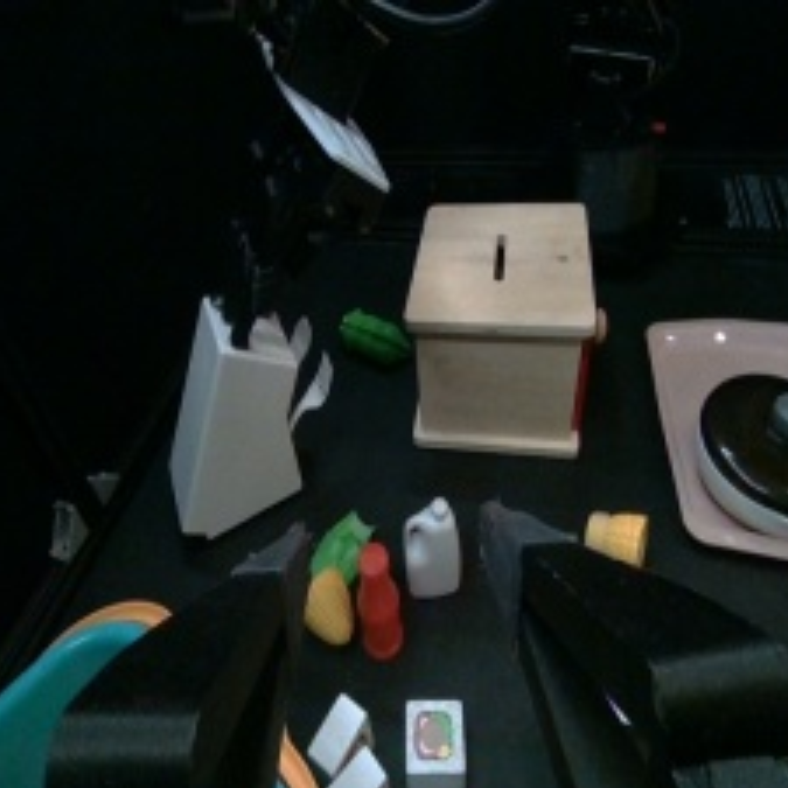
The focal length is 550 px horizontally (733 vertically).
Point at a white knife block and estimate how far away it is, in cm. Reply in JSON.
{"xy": [232, 460], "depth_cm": 46.2}
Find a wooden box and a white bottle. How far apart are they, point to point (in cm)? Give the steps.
Wooden box: at (502, 313), depth ~ 44.5 cm
White bottle: at (429, 537), depth ~ 39.7 cm
Gap across the image ~ 14.7 cm
Depth gap = 44.5 - 39.7 = 4.8 cm
Total distance = sqrt(gap across the image**2 + depth gap**2) = sqrt(14.7**2 + 4.8**2) = 15.5 cm
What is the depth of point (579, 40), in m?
0.595
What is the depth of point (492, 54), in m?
0.738
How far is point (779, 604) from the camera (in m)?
0.389
